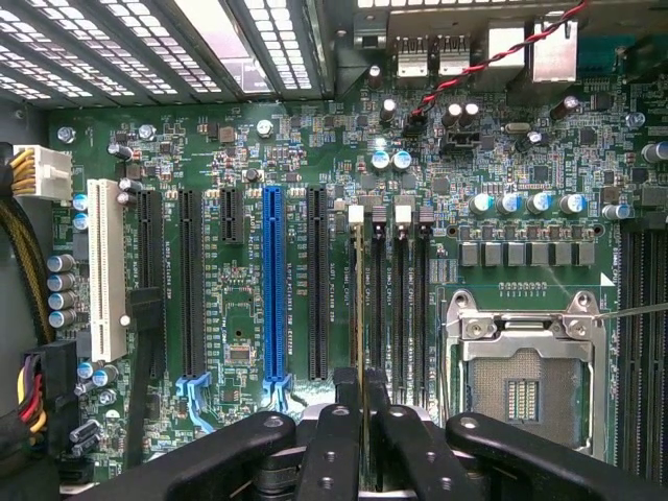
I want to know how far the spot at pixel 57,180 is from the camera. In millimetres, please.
195
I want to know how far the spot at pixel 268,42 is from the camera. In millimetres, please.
141
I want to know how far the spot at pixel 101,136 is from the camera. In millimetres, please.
205
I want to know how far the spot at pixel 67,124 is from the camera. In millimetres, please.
206
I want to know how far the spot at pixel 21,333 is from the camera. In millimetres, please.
198
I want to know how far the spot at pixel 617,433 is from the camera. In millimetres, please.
192
